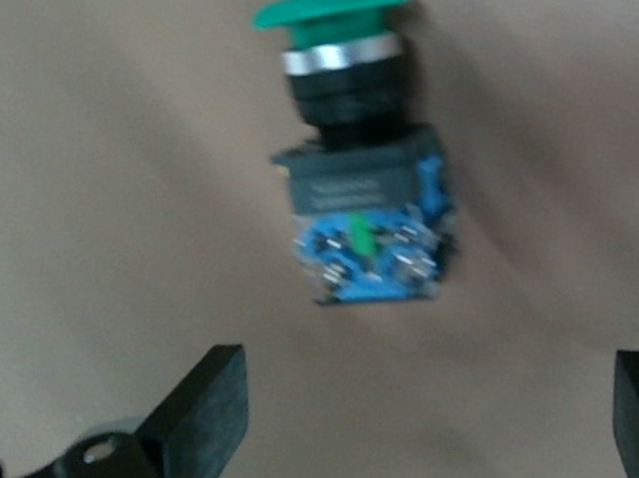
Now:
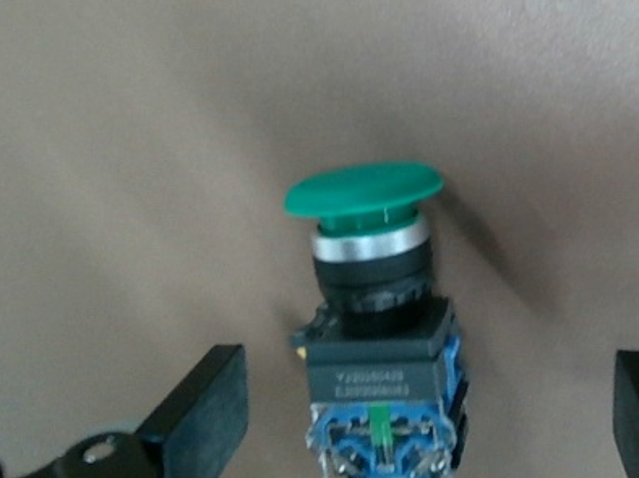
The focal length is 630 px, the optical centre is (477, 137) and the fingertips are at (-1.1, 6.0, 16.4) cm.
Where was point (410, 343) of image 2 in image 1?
[382, 151]
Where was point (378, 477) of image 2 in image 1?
[364, 284]
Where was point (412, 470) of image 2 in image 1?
[395, 277]
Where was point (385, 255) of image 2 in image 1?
[351, 63]
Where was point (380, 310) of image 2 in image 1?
[351, 120]
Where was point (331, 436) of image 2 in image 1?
[314, 247]
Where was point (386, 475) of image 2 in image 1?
[371, 283]
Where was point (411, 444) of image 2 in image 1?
[392, 252]
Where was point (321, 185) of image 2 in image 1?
[288, 0]
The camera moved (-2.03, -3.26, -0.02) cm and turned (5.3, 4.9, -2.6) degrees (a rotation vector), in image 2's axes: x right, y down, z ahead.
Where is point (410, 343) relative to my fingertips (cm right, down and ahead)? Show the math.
In image 1: (382, 151)
Lens distortion: small
Without the rotation = (382, 151) rotated by (-5.3, -4.9, 2.6) degrees = (323, 205)
Disparity in y = 205 - 343 = -138 px
Pixels from centre = 205 - 137 = 68 px
Depth = (focal length * move down - pixels from centre * move ahead) / disparity = (630 * (-3.26) - 68 * (-0.02)) / (-138) = (-2053.8 - (-1.36)) / (-138) = -2052.44 / (-138) = 14.9 cm
Right of the camera = (x - centre x) * depth / focal length = (410 - 477) * 14.9 / 630 = -1.6 cm
Down from the camera = (y - centre y) * depth / focal length = (343 - 137) * 14.9 / 630 = 4.9 cm
Offset = (right, down, depth) - fingertips = (-1.6, 4.9, 14.9) - (-1.1, 6.0, 16.4) = (-0.5, -1.1, -1.5) cm
Would the fingertips close on that exact spot? maybe
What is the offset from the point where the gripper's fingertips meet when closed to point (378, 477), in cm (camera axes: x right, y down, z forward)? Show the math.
In image 1: (364, 284)
Lens distortion: small
Without the rotation = (364, 284) rotated by (-5.3, -4.9, 2.6) degrees = (295, 344)
Disparity in y = 344 - 477 = -133 px
Pixels from centre = 344 - 137 = 207 px
Depth = (focal length * move down - pixels from centre * move ahead) / disparity = (630 * (-3.26) - 207 * (-0.02)) / (-133) = (-2053.8 - (-4.14)) / (-133) = -2049.66 / (-133) = 15.4 cm
Right of the camera = (x - centre x) * depth / focal length = (378 - 477) * 15.4 / 630 = -2.4 cm
Down from the camera = (y - centre y) * depth / focal length = (477 - 137) * 15.4 / 630 = 8.3 cm
Offset = (right, down, depth) - fingertips = (-2.4, 8.3, 15.4) - (-1.1, 6.0, 16.4) = (-1.3, 2.3, -1.0) cm
Would the fingertips close on that exact spot? no
